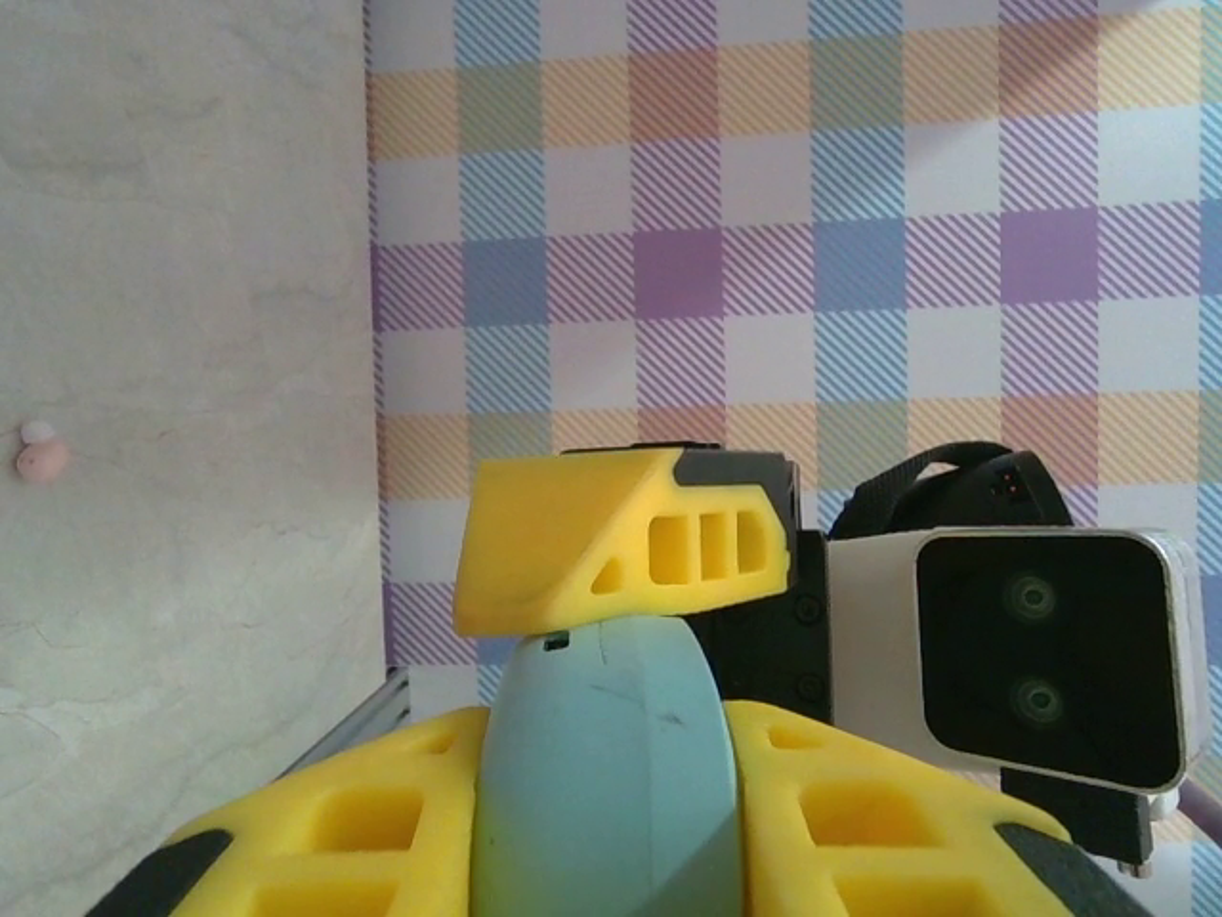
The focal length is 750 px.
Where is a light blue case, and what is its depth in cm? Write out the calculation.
Pixel: (608, 782)
Edges: (482, 767), (734, 767)
Size in pixels = 734 - 482 = 252 px
Actual size ≈ 2.4 cm
Distance from the camera = focal length * actual size / size in pixels = 750 * 2.4 / 252 = 7.1 cm
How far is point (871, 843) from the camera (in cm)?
6.9
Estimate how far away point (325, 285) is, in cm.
62.5
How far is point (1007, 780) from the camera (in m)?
0.14
